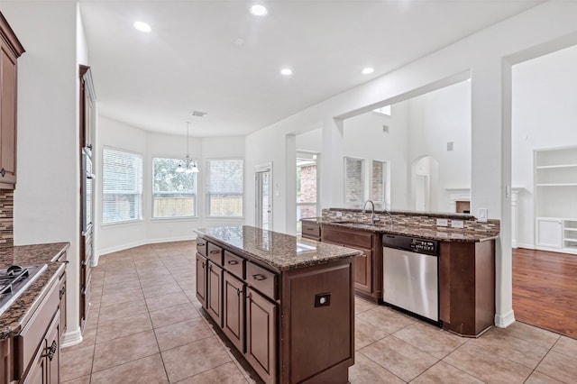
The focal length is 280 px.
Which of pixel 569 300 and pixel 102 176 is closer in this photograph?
pixel 569 300

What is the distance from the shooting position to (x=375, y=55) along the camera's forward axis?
3.30 m

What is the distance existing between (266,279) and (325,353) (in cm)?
61

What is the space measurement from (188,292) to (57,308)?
2195 mm

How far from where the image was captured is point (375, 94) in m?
3.97

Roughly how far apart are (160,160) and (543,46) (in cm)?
750

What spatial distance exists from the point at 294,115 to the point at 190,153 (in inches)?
139

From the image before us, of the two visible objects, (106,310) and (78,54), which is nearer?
(78,54)

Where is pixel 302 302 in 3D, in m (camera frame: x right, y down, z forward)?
(0.09, 0.67, 1.69)

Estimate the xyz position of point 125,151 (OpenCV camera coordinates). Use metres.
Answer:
(-3.77, -0.93, 6.43)

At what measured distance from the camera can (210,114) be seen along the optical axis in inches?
227

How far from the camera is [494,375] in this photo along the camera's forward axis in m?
1.96

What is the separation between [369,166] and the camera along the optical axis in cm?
757

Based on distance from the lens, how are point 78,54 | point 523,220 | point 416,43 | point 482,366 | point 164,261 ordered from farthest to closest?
point 523,220 > point 164,261 > point 416,43 > point 78,54 > point 482,366

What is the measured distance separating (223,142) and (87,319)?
569 centimetres

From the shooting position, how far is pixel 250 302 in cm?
194

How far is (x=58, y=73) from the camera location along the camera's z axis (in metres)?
2.31

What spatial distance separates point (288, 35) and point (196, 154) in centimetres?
563

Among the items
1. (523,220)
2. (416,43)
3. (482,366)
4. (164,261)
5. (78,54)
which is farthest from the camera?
(523,220)

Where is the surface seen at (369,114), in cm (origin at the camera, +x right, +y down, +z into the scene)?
(221, -214, 761)

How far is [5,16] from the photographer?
218 centimetres

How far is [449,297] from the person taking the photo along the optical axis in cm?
256

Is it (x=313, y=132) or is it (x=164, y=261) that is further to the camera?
(x=313, y=132)
